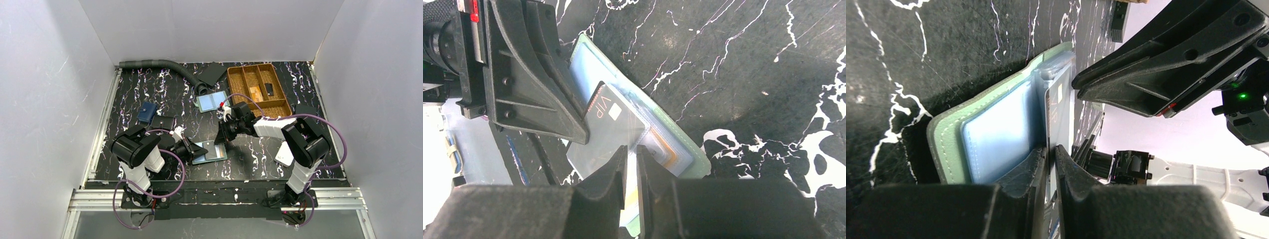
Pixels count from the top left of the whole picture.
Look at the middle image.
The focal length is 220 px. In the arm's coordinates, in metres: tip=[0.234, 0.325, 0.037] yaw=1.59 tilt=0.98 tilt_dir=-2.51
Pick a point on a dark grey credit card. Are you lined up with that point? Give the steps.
Dark grey credit card: at (610, 112)
Going straight down, the gripper lands at: (653, 142)
Error right in the image: about -0.026 m
Error up in the image: about 0.023 m
Image right, in the arm's axes = (cos(yaw), sin(yaw)) = (cos(1.59), sin(1.59)) = (-0.019, 1.000)
Image up, in the arm's axes = (-sin(yaw), cos(yaw)) = (-1.000, -0.019)
Move = error right * image right + error up * image up = -0.026 * (-0.019, 1.000) + 0.023 * (-1.000, -0.019) = (-0.023, -0.026) m
Target = tip + move = (0.234, 0.325) + (-0.023, -0.026) = (0.211, 0.299) m
Distance to move = sqrt((-0.023)^2 + (-0.026)^2) = 0.035 m
Lined up (within 0.02 m)? 0.035 >= 0.02, so no
